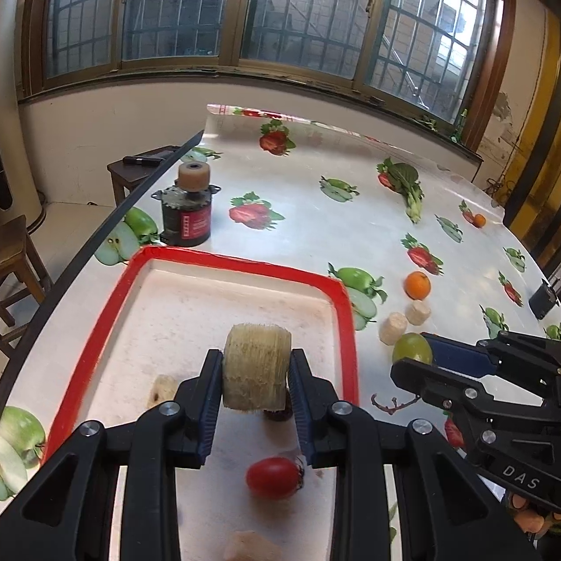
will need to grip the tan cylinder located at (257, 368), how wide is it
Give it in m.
Roughly 0.027 metres
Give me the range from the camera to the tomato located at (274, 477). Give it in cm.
Roughly 13.8 centimetres
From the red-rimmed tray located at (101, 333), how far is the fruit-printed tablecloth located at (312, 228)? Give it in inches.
Roughly 11.3 inches
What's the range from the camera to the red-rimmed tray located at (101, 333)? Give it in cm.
Roughly 19.0 centimetres
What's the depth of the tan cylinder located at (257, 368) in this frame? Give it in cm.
Roughly 10.7 centimetres
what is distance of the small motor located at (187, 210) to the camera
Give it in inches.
Roughly 10.5 inches
